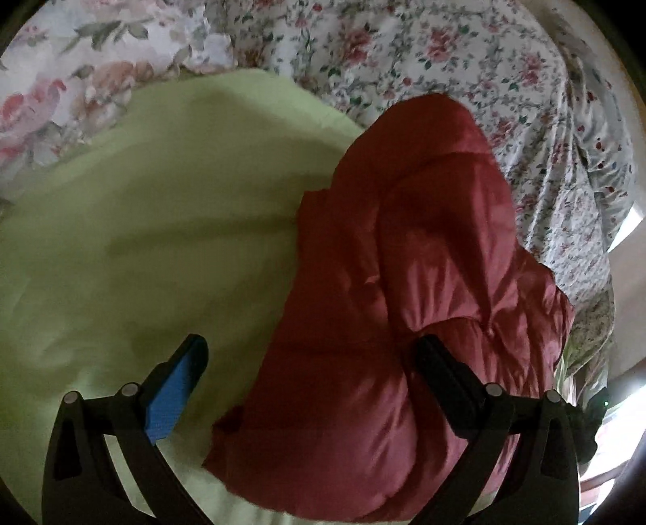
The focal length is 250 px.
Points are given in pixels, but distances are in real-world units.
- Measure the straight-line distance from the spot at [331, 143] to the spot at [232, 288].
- 18.4 cm.
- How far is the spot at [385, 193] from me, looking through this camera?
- 12.5 cm.
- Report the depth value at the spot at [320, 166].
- 23.0 cm.
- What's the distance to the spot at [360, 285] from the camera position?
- 11.0 cm.
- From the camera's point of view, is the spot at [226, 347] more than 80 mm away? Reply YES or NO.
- YES.
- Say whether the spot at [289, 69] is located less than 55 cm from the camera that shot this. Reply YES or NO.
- YES.
